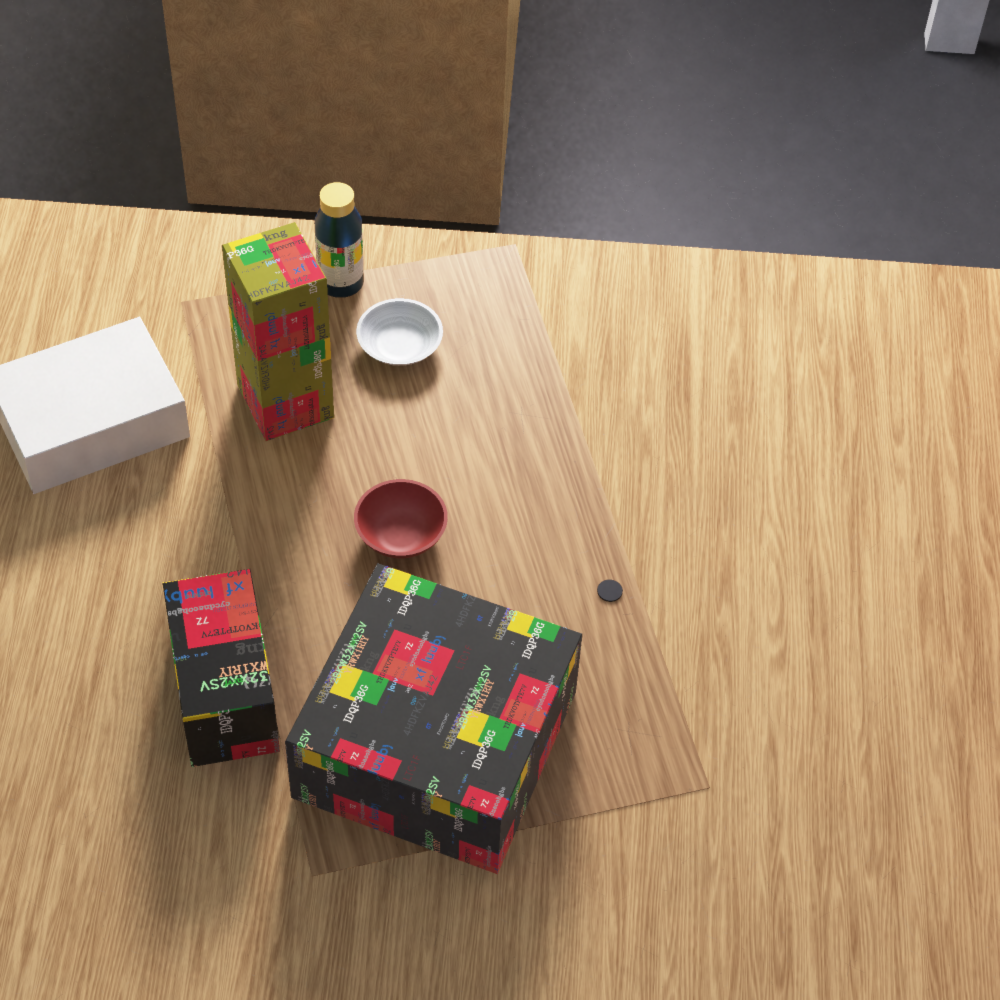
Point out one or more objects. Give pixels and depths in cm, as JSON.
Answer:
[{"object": "bowl", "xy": [400, 518], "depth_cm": 177.4}, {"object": "box", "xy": [434, 717], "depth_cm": 156.3}]

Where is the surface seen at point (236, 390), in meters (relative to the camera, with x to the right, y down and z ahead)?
(-0.233, -0.097, 1.855)

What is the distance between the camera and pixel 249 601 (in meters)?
1.635

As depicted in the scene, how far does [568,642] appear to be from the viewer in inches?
63.21

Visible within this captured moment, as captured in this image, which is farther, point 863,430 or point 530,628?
point 863,430

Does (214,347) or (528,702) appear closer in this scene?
(528,702)

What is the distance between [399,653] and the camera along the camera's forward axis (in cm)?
159.5

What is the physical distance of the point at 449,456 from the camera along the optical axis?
1819 millimetres

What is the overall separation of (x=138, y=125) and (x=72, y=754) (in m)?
1.731

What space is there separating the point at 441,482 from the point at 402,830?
34.1 centimetres

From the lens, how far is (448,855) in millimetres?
1593

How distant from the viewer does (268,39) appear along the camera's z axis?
2.814m

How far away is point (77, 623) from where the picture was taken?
67.28 inches

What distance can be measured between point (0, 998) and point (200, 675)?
0.274 metres

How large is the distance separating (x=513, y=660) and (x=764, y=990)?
1.001ft

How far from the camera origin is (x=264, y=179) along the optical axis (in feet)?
9.938

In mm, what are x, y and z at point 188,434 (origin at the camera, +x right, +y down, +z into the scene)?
(-270, -57, 1820)

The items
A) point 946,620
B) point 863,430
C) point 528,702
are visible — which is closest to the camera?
point 528,702
